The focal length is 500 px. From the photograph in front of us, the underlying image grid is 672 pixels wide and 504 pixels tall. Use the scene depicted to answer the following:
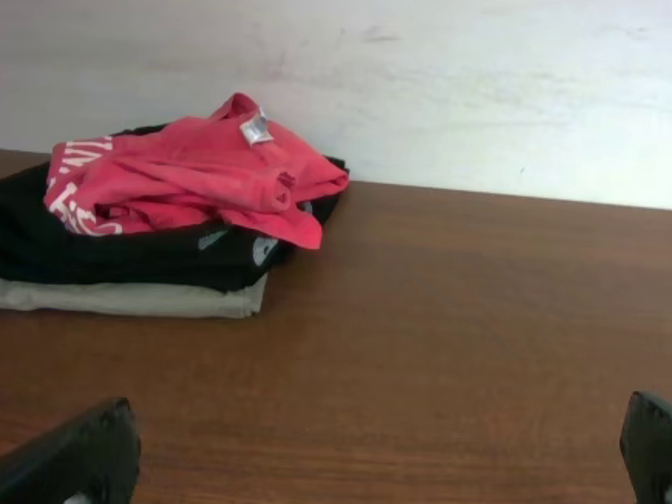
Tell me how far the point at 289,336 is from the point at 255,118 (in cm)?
23.7

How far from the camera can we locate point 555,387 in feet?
1.108

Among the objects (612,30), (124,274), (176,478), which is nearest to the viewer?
(176,478)

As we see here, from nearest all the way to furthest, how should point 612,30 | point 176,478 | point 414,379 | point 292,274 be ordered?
1. point 176,478
2. point 414,379
3. point 292,274
4. point 612,30

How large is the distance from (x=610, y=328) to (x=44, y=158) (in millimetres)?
681

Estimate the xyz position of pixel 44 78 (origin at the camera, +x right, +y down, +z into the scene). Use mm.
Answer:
(-349, -210, 633)

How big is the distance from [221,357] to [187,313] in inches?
2.13

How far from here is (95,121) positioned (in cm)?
65.2

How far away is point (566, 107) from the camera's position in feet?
1.808

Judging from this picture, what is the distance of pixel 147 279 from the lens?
0.397 m

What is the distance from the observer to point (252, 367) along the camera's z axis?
353mm

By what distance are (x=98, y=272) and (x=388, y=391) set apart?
233mm

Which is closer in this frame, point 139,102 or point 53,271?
point 53,271

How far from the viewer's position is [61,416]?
317mm

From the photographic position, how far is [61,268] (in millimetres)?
393

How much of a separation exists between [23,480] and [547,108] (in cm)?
59.6

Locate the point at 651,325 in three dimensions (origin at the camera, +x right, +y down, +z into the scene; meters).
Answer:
(0.264, 0.062, 0.396)

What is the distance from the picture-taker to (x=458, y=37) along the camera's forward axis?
1.754 feet

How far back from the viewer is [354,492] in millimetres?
272

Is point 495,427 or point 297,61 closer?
point 495,427

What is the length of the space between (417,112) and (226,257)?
31.8 cm

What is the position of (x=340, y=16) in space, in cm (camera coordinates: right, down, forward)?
(0.6, -25.7, 54.3)
